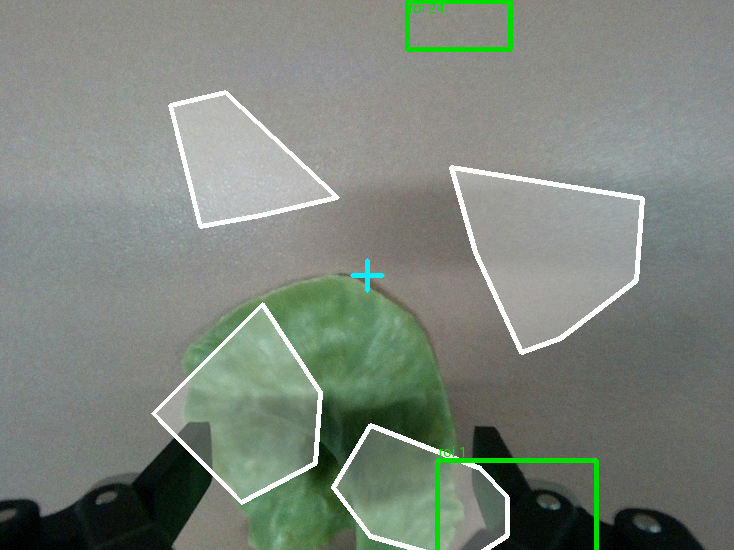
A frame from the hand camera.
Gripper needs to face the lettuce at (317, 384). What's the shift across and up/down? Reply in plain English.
Move 0.010 meters to the left and 0.023 meters up.
